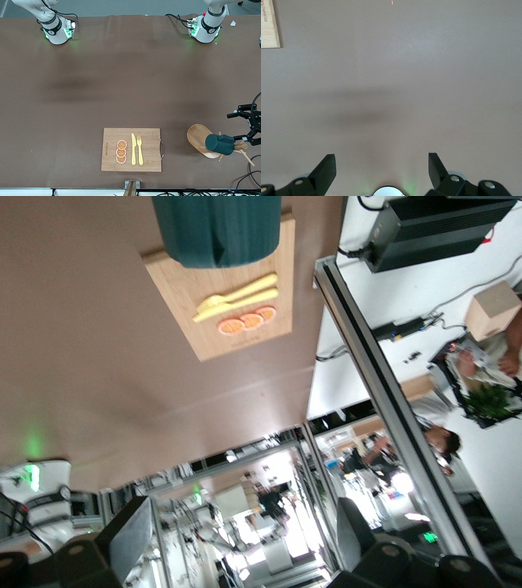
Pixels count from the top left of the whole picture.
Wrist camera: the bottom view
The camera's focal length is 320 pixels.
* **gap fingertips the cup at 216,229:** 151 millimetres
